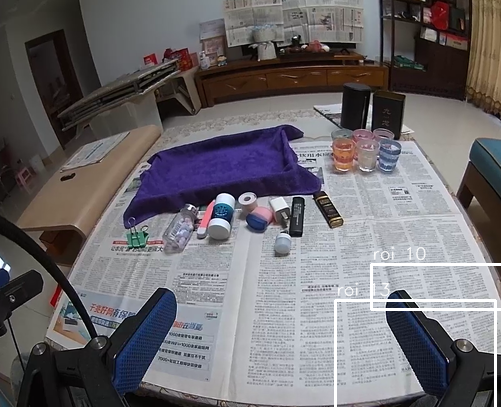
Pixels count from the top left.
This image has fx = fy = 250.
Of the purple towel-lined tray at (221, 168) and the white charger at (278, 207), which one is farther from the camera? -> the purple towel-lined tray
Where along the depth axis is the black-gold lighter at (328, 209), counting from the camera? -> ~38.5cm
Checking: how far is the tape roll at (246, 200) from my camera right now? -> ~41.6cm
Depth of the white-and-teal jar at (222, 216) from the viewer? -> ~38.6cm
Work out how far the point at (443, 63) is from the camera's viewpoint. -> ~164.8cm
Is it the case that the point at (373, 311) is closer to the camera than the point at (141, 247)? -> yes
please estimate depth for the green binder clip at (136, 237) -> ~42.3cm
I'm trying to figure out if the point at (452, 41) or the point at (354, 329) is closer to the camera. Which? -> the point at (354, 329)
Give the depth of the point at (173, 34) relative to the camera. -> ~216.4cm
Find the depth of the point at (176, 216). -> ~40.7cm
